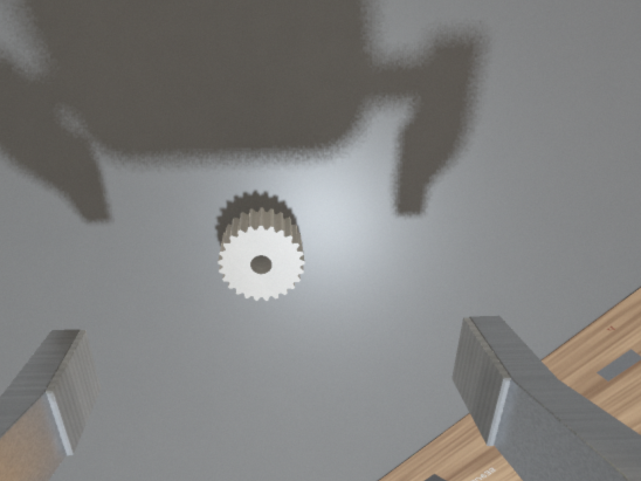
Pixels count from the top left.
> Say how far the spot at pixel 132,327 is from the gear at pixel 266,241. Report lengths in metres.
roughly 0.084 m
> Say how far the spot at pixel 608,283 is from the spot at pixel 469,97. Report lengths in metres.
roughly 0.106 m
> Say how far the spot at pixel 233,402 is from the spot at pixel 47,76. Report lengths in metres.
roughly 0.169 m
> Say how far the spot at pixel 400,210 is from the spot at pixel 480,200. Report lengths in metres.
roughly 0.030 m
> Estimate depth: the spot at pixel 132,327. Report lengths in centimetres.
The spot at pixel 132,327 sits about 20.3 cm away.
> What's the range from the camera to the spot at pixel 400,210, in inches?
Roughly 7.5 in from the viewpoint.
